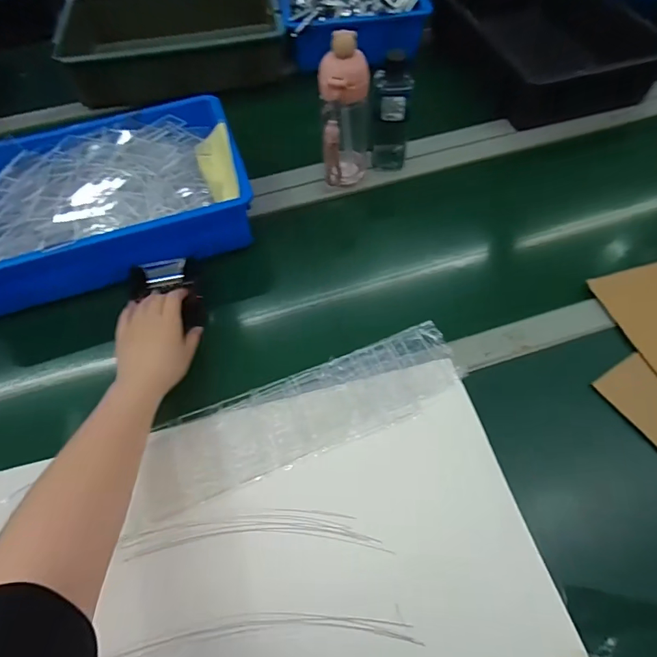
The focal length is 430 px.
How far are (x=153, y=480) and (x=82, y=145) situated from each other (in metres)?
0.509

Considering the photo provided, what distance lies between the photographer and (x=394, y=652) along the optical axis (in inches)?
15.09

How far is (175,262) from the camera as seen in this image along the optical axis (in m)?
0.603

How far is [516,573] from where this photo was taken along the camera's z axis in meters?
0.397

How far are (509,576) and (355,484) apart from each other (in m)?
0.161

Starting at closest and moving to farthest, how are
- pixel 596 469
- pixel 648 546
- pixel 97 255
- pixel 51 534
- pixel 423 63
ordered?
1. pixel 51 534
2. pixel 648 546
3. pixel 596 469
4. pixel 97 255
5. pixel 423 63

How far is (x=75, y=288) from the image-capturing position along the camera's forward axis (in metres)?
0.586

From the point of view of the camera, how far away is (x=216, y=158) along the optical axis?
63.2 centimetres

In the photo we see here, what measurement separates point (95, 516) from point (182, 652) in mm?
153

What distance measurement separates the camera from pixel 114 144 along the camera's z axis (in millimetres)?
643

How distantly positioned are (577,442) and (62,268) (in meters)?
0.638

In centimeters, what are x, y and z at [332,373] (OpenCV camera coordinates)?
(0.4, 5.2, 50.3)

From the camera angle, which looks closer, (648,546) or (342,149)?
(648,546)

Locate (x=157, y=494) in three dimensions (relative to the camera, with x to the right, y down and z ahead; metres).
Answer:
(-0.174, 0.168, 0.438)

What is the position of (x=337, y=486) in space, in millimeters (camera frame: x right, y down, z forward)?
(10, 163, 448)

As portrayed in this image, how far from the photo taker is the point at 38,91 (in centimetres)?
100.2

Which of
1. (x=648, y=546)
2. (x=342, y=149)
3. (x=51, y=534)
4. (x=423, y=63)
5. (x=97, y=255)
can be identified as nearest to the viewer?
(x=51, y=534)

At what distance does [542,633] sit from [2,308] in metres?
0.748

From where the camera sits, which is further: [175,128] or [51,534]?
[175,128]

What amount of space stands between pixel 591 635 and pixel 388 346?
1.093 ft

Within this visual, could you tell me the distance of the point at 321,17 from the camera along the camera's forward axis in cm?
85.9

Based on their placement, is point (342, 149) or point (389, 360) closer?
point (389, 360)

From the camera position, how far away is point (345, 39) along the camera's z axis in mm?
534
